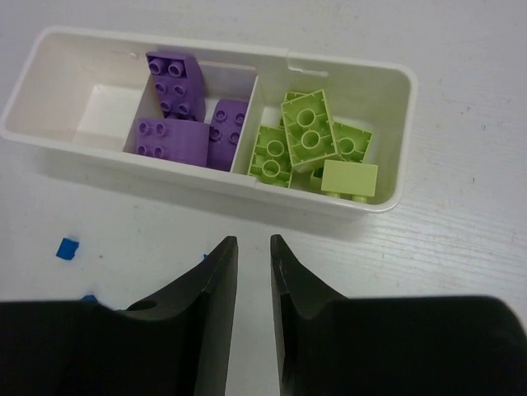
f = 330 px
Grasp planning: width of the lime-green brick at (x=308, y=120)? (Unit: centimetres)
3.1 cm
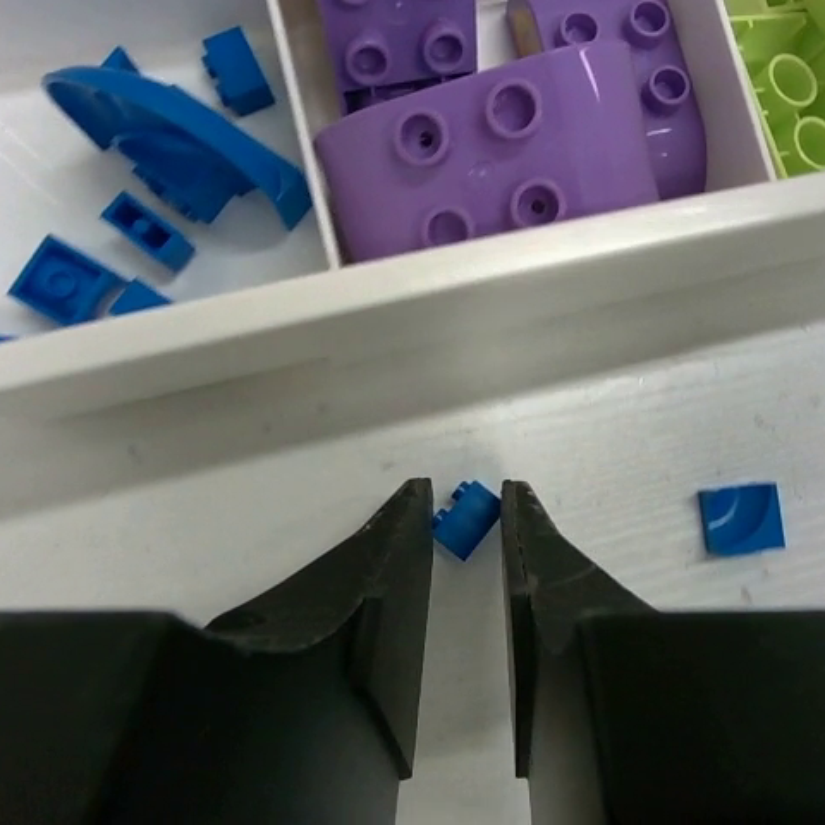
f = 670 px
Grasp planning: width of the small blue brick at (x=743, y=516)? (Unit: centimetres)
1.8 cm
